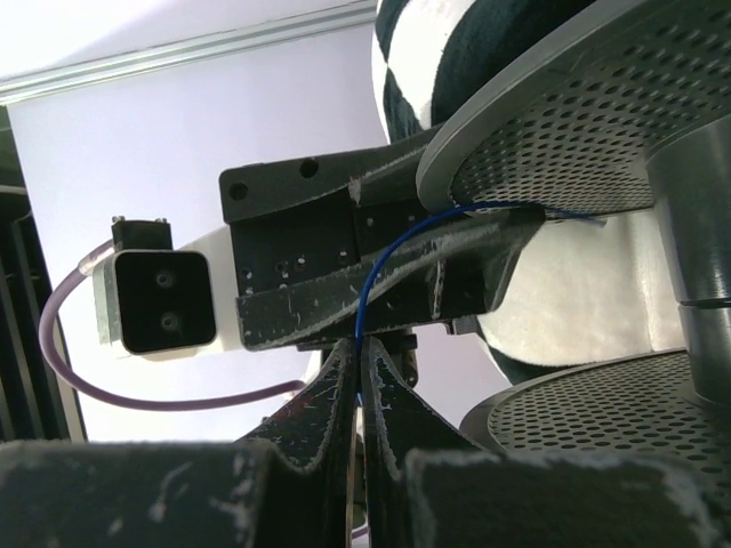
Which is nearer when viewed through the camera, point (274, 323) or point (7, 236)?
point (274, 323)

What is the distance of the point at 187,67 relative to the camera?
910 mm

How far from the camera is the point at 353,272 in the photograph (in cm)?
17.1

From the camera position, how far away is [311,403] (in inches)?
3.61

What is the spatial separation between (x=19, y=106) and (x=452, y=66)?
1.024 meters

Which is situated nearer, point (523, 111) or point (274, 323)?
point (523, 111)

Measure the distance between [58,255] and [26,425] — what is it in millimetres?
1537

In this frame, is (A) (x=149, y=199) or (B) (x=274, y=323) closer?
(B) (x=274, y=323)

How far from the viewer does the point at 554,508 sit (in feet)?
0.099

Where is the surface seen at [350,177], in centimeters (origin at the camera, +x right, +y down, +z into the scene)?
(-0.5, -3.4, 17.2)

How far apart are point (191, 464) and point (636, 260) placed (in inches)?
9.71

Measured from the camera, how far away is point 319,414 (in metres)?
0.086

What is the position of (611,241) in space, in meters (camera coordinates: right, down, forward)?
(0.116, -0.015, 0.230)

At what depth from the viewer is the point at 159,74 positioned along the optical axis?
914mm

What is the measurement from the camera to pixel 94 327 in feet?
3.214

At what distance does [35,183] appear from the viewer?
3.130ft

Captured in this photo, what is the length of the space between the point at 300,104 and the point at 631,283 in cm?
77.5
